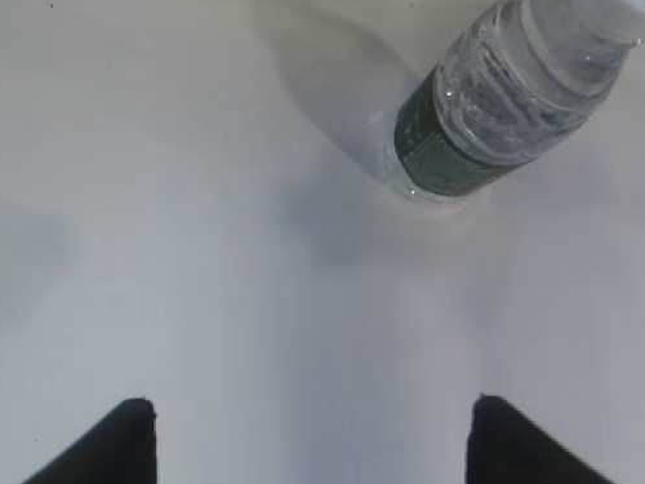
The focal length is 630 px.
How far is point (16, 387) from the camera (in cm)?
30.2
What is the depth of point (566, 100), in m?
0.23
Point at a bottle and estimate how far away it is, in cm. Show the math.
Location: (534, 67)
Edges: (478, 20), (581, 123)
Span in pixels = √((581 − 478)² + (123 − 20)²) = 146 px
Actual span ≈ 5.5 cm
Distance = focal length × actual span / span in pixels = 630 × 5.5 / 146 = 23.7 cm
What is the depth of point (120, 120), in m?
0.33
